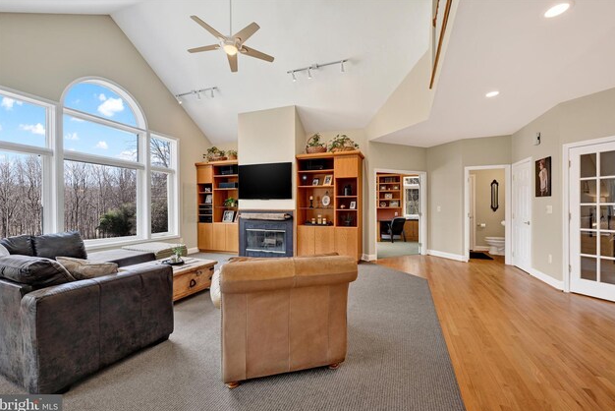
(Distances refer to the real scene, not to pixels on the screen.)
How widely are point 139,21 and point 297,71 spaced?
296 centimetres

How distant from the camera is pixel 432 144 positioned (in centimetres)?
589

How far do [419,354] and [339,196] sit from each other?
12.1 feet

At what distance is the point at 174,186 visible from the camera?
6.19m

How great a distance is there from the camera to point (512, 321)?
273 centimetres

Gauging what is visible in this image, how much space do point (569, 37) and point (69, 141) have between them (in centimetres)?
651

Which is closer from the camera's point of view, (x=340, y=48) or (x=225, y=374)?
(x=225, y=374)

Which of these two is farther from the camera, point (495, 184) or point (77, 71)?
point (495, 184)

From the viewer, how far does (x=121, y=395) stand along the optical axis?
5.44 feet

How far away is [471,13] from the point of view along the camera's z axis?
1.95 metres

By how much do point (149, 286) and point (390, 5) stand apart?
15.0ft

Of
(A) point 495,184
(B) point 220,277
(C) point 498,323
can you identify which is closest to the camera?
(B) point 220,277

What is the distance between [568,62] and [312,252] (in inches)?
183

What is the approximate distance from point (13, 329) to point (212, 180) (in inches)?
202

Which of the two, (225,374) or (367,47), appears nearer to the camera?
(225,374)

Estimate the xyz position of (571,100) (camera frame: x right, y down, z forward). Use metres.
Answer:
(3.50, -1.39, 3.49)

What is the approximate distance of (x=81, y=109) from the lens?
4.51 meters

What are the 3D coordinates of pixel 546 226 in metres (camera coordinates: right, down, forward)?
(3.65, 0.32, 4.00)

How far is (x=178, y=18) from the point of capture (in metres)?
4.55

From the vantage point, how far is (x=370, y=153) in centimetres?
575

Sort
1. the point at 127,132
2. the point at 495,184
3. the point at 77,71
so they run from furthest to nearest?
1. the point at 495,184
2. the point at 127,132
3. the point at 77,71

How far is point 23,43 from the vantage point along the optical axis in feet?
12.1

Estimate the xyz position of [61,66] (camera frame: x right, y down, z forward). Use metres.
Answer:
(-3.82, -2.16, 4.12)
